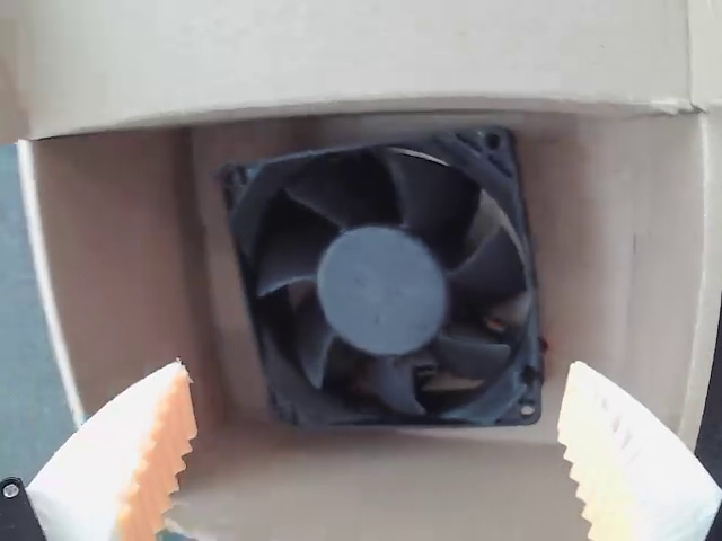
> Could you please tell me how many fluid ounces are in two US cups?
16 US fluid ounces
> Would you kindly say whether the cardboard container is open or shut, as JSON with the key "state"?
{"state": "open"}
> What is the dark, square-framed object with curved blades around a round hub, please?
A cooling fan
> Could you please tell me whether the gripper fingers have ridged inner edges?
Yes, the inner edges of the gripper fingers are ridged.
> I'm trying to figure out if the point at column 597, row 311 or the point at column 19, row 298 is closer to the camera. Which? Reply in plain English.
The point at column 597, row 311 is nearer.
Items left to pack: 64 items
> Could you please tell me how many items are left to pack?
There are 64 items left to pack.
